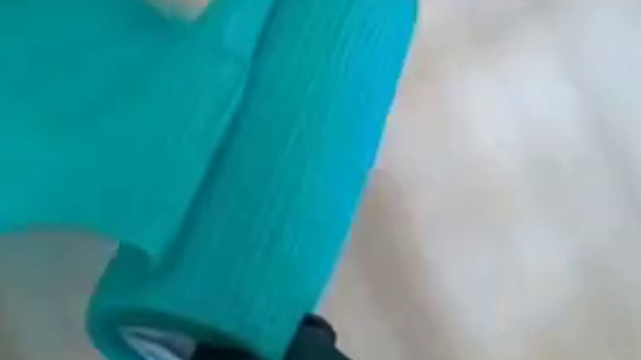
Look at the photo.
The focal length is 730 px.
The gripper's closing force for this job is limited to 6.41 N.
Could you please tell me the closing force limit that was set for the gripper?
The gripper's closing force is limited to 6.41 N.
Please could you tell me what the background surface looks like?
The background is a pale, off-white surface with soft beige shading.
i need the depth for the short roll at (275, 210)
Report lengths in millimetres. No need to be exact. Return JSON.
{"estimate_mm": 104}
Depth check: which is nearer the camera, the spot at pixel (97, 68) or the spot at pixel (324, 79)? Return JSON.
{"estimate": "spot at pixel (324, 79)"}
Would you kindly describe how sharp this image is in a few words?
Soft and blurry overall.
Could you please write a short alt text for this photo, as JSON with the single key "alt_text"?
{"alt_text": "A close-up of a teal roll of thin, finely ridged material, partly unrolled."}
